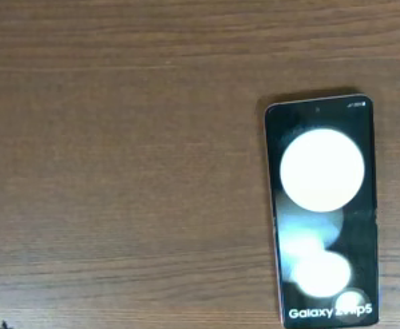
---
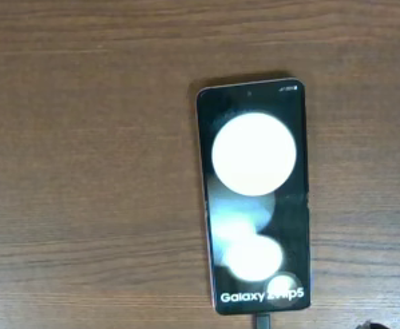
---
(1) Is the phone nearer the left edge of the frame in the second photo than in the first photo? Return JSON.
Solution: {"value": "yes"}
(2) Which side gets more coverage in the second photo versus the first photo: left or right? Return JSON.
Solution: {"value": "right"}
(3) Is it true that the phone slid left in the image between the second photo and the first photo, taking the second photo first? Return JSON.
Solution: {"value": "no"}
